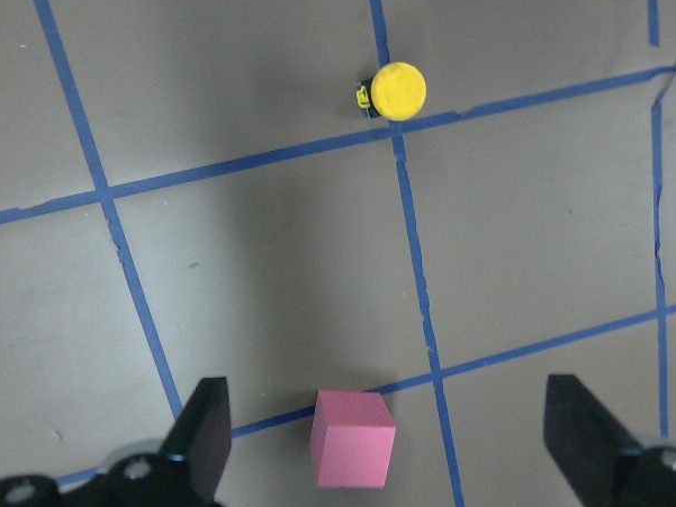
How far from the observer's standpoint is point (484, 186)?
461mm

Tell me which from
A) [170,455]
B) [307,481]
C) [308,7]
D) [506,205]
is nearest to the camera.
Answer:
[170,455]

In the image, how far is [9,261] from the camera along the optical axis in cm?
41.6

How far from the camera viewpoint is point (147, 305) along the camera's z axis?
0.442m

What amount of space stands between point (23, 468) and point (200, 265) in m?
0.241

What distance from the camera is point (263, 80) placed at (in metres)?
0.410

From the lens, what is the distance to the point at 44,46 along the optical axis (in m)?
0.381

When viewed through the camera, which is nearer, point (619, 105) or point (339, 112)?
point (339, 112)

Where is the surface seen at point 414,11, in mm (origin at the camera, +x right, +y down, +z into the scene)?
(60, -191, 414)

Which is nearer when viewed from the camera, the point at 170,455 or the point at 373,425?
the point at 170,455

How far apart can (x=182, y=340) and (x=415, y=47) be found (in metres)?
0.311

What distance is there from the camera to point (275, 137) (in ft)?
1.389

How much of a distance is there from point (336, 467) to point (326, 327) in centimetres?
11.8

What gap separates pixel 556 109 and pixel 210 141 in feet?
0.965

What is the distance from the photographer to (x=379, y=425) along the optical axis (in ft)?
1.450

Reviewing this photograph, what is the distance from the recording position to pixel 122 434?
46.9cm

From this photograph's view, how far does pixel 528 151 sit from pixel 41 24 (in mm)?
394

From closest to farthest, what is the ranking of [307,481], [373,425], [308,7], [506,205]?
[308,7], [373,425], [506,205], [307,481]

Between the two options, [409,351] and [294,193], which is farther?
[409,351]

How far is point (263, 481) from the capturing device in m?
0.504

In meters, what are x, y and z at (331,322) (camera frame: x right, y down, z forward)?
(-0.006, 0.062, 0.472)

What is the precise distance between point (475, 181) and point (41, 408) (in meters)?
0.421

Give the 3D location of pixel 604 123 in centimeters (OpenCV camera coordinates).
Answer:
(23.8, -11.6, 46.4)
